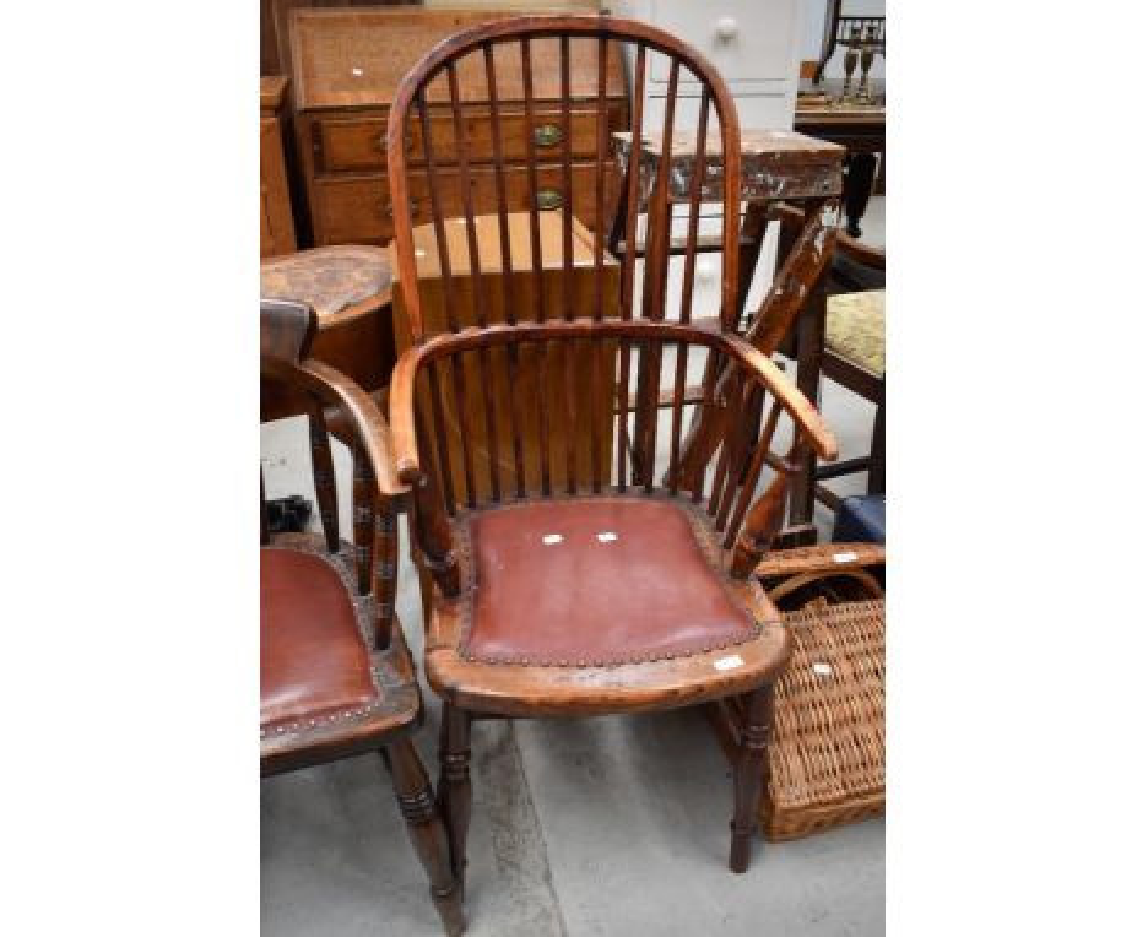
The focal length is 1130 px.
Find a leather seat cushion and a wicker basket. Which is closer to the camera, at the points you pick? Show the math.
Leather seat cushion: at (597, 585), depth ≈ 148.8 cm
Wicker basket: at (825, 692), depth ≈ 167.2 cm
Compare the depths: 148.8 < 167.2
Closer: leather seat cushion
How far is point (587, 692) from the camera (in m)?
1.339
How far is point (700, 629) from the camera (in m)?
1.419
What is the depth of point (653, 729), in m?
1.869
